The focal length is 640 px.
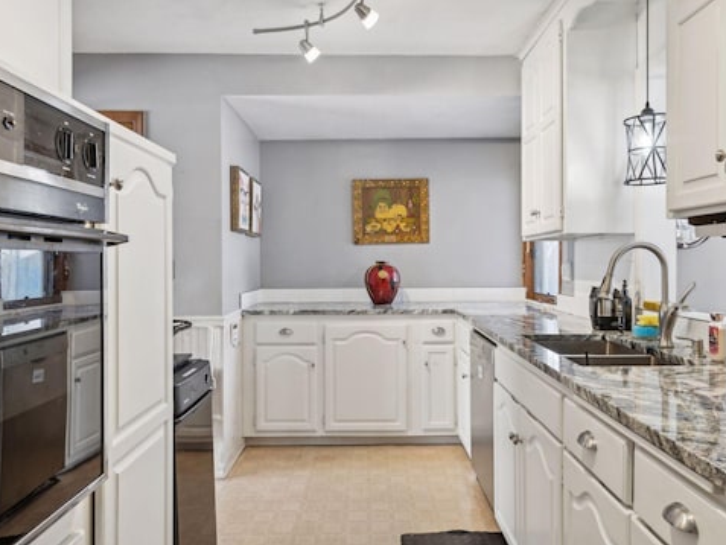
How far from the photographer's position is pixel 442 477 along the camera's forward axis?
3490mm

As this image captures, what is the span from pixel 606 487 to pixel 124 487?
1101 millimetres

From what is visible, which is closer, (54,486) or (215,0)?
(54,486)

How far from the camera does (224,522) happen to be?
115 inches

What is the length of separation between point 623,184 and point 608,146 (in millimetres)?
187

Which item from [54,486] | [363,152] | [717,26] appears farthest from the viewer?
[363,152]

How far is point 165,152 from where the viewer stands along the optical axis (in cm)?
175

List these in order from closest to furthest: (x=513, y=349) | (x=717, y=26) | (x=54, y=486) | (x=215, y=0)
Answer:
(x=54, y=486)
(x=717, y=26)
(x=513, y=349)
(x=215, y=0)

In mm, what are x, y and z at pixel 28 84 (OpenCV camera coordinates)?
(-495, -278, 958)

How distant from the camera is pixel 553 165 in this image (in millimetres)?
3050

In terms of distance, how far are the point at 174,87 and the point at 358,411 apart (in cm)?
223

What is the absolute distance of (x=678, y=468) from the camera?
108 centimetres

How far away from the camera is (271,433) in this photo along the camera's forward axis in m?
4.02

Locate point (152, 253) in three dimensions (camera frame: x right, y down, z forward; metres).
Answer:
(-0.55, -0.05, 1.68)

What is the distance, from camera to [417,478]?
347cm

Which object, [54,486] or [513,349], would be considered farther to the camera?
[513,349]

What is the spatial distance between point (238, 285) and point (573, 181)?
6.98 ft

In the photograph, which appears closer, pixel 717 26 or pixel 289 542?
pixel 717 26

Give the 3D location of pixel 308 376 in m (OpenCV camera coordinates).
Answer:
(-0.34, 0.65, 4.01)

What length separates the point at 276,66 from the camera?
12.1ft

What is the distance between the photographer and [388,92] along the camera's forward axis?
370cm

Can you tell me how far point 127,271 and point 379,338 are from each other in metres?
2.63

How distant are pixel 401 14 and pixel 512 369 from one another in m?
1.82
